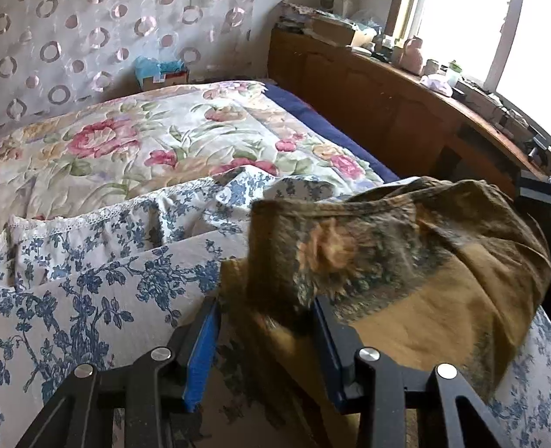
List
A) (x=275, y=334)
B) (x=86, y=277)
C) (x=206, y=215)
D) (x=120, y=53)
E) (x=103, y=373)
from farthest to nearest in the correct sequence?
(x=120, y=53) > (x=206, y=215) > (x=86, y=277) > (x=275, y=334) > (x=103, y=373)

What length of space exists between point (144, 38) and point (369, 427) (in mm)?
1862

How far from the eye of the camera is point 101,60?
3.740ft

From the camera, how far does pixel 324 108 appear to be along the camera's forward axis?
156.3 cm

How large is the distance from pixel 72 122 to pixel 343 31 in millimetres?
1451

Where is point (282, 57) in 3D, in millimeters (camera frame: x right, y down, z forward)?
(58, -1205, 1672)

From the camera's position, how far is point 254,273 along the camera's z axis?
0.121 m

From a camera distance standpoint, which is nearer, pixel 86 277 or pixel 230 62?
pixel 86 277

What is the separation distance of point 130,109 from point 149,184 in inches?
20.33

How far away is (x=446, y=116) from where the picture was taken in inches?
38.51

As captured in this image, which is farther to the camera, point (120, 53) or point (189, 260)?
point (120, 53)

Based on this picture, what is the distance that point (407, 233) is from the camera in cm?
15.1

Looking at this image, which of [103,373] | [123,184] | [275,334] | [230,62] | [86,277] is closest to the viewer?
[103,373]

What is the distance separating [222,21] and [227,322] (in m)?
1.899

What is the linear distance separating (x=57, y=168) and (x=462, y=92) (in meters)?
1.825

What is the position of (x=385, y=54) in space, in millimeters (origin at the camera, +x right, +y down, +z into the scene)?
(689, -1059, 1321)

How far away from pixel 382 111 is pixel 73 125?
56.37 inches

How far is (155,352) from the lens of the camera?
0.237ft

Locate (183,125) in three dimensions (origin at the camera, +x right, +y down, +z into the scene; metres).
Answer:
(-0.301, -0.328, 0.811)

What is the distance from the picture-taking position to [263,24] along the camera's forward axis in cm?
155.3

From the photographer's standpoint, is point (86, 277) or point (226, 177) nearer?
point (86, 277)

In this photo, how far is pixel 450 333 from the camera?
120mm

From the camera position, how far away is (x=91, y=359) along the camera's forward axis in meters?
0.111
